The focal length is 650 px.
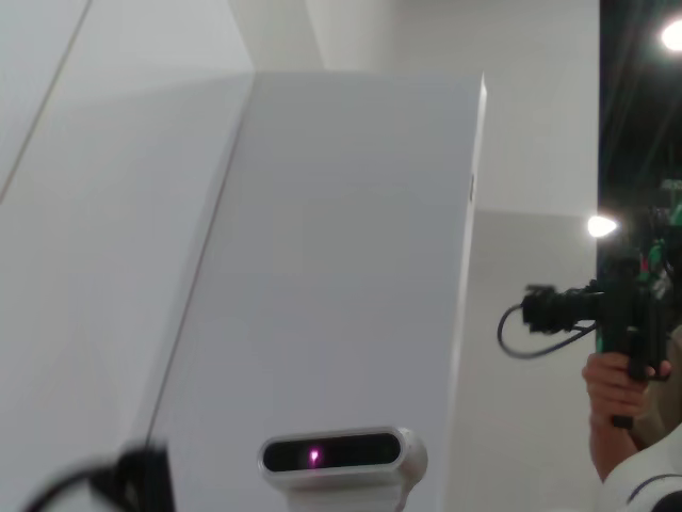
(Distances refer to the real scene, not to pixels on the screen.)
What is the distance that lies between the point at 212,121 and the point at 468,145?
15.17 inches

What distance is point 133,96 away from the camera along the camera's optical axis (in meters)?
0.77

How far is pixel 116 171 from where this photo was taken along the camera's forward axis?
2.460ft

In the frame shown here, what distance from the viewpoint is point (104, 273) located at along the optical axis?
0.75 meters

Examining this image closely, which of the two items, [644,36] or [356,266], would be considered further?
[644,36]

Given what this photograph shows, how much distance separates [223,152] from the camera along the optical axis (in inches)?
40.77

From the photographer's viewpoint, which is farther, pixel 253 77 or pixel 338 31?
pixel 338 31

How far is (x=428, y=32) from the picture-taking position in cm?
237.2

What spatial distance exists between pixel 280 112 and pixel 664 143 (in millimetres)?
3716

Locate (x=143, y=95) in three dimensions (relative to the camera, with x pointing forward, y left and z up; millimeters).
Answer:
(788, 229, 197)

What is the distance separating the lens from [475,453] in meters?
1.68

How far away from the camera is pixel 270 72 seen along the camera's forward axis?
1.13 meters

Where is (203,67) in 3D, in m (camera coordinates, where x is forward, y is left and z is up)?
(0.937, 0.188, 0.275)

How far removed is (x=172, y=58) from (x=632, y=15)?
326.3 cm

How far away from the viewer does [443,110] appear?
1.00 meters

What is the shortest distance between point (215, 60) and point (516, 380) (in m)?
1.20

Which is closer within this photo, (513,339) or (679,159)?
(513,339)

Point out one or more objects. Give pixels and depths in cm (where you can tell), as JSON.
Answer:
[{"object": "small sensor bar", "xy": [335, 456]}, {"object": "white panel", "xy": [342, 267], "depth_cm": 92.3}]
